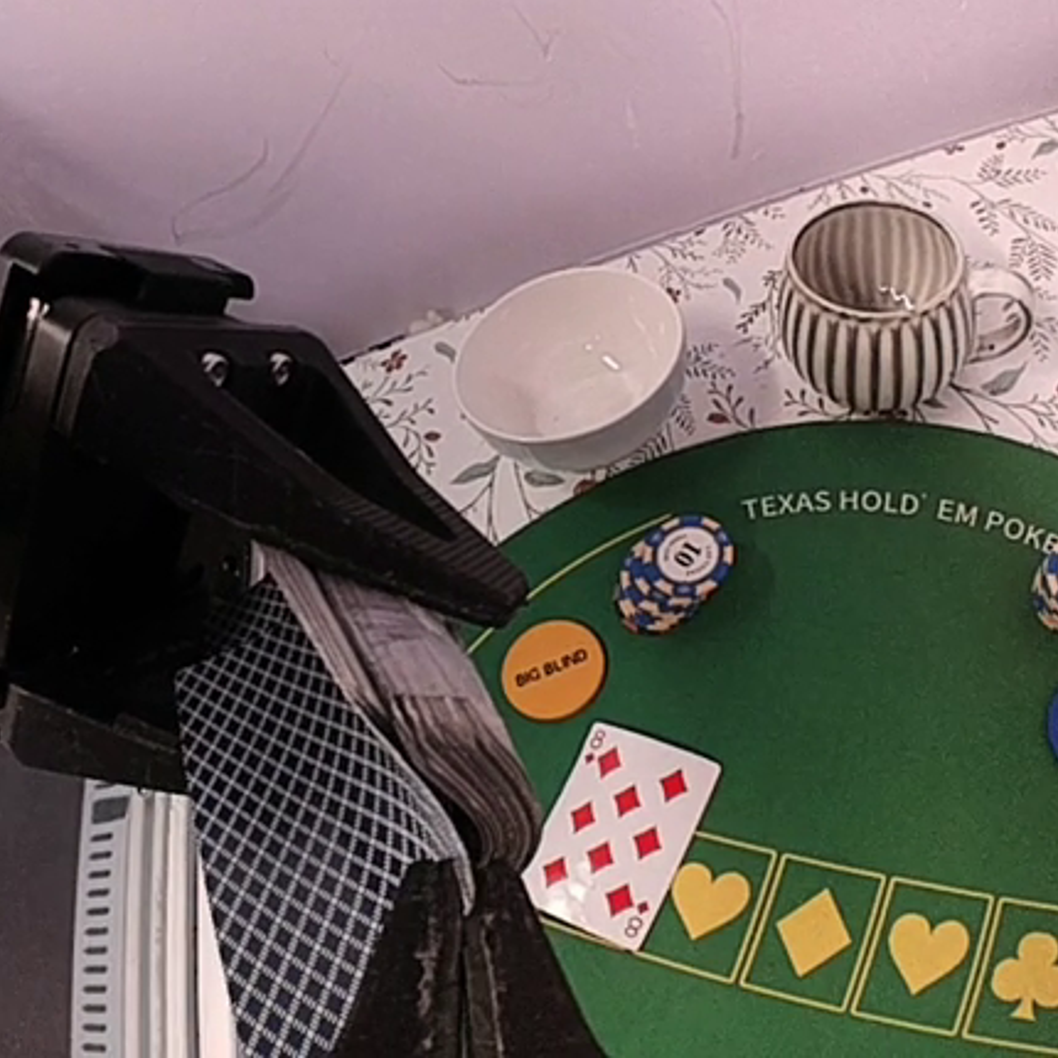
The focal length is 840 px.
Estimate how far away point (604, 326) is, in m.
0.437
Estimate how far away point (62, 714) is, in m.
0.135
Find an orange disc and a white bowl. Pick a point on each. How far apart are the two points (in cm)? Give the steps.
Orange disc: at (554, 665), depth ≈ 37.3 cm
White bowl: at (572, 362), depth ≈ 44.8 cm
Offset in the image plane ≈ 14.7 cm
Depth offset = 44.8 - 37.3 = 7.5 cm
Straight-line distance = √(offset in the image plane² + depth offset²) = √(14.7² + 7.5²) = 16.5 cm
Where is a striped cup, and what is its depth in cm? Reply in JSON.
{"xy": [886, 343], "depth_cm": 33.4}
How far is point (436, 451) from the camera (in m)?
0.490
